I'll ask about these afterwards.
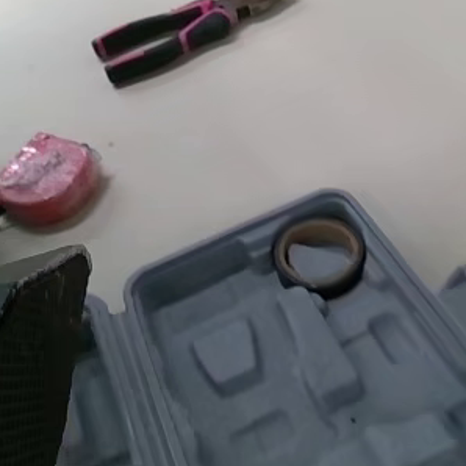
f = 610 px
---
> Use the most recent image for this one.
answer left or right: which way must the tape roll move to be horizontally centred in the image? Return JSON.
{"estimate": "left"}
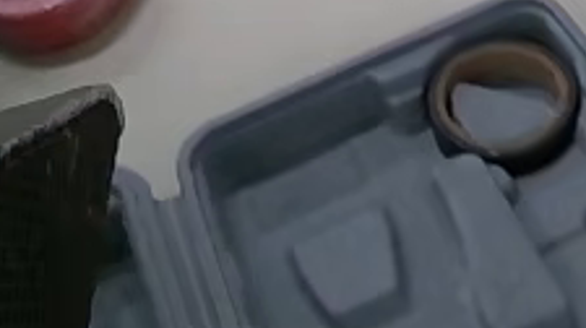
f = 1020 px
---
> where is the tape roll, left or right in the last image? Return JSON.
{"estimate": "right"}
